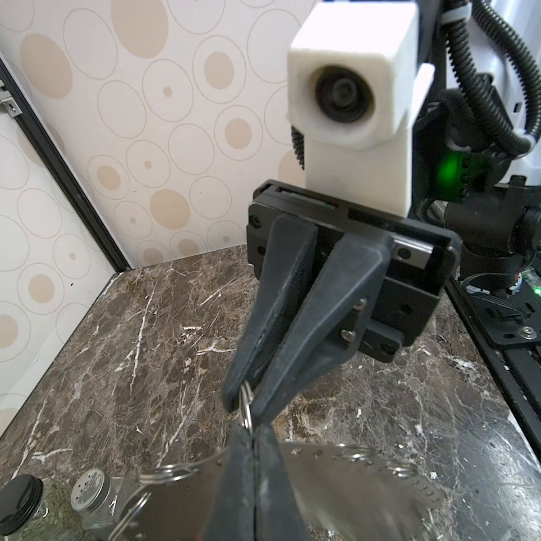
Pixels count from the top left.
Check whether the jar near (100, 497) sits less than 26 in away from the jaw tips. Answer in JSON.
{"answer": true}
